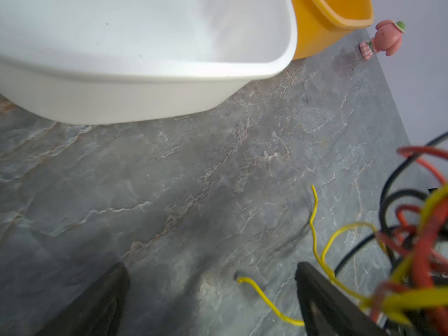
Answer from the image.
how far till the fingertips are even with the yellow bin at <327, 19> approximately 12.2 centimetres
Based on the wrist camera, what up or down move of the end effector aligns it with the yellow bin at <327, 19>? up: 11.8 centimetres
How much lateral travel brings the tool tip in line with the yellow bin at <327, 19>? right: 9.7 centimetres
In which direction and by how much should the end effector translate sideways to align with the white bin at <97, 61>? left: 2.9 centimetres
